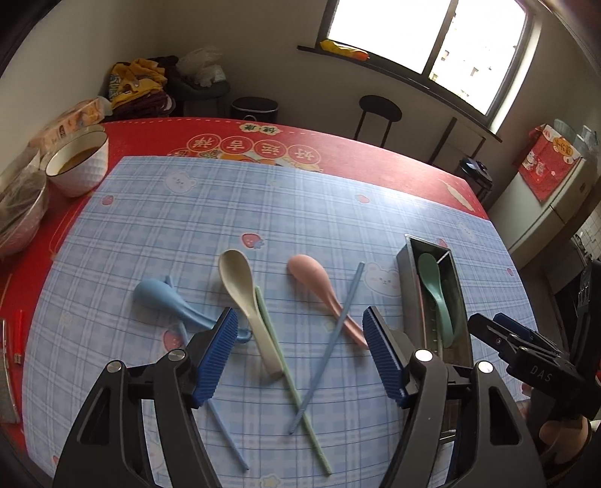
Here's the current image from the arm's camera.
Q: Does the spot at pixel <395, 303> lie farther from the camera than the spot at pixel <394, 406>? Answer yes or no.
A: yes
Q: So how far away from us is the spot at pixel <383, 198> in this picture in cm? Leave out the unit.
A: 43
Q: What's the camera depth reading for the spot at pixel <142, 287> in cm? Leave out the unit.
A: 21
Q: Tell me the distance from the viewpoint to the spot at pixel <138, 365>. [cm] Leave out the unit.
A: 17
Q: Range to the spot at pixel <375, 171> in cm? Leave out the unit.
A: 49
